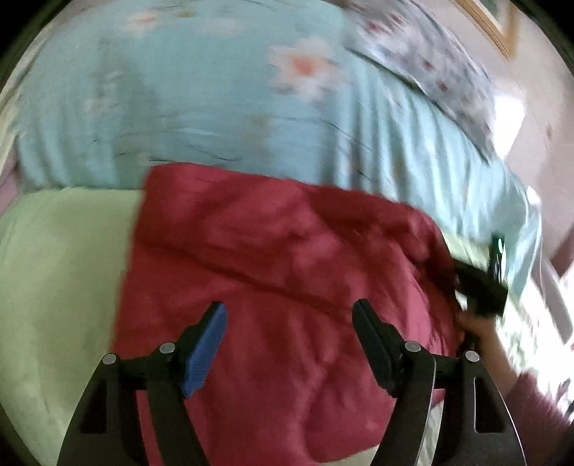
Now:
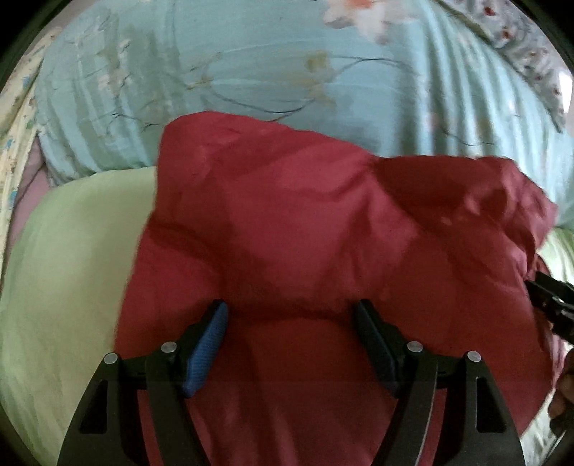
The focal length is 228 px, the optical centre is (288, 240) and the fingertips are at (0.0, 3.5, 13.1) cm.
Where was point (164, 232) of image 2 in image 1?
[152, 249]
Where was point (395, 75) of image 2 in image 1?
[322, 132]
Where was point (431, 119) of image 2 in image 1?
[348, 165]
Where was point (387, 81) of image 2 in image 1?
[315, 137]
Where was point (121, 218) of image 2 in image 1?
[99, 233]
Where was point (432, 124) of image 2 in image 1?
[349, 169]
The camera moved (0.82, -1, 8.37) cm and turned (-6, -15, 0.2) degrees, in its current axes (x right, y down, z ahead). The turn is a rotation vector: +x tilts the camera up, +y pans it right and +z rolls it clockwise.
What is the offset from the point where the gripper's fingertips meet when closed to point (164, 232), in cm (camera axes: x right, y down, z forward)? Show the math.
Match in image 1: (152, 249)
Lens distortion: too large to triangulate
Depth by eye ≈ 13.6 cm
Right of the camera ≈ -8.3 cm
Down from the camera ≈ -0.5 cm
From the fingertips = (right, down, depth) - fingertips = (-8.3, -0.5, 13.6) - (0.0, 3.5, 13.1) = (-8.3, -4.0, 0.5) cm
Is that point where the fingertips would close? no
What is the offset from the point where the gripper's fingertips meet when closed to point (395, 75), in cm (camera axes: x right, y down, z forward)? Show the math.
Match in image 1: (322, 132)
Lens distortion: too large to triangulate
Depth by eye ≈ 16.6 cm
Right of the camera ≈ 10.8 cm
Down from the camera ≈ -16.7 cm
From the fingertips = (right, down, depth) - fingertips = (10.8, -16.7, 16.6) - (0.0, 3.5, 13.1) = (10.8, -20.2, 3.5) cm
Is that point where the fingertips would close? no
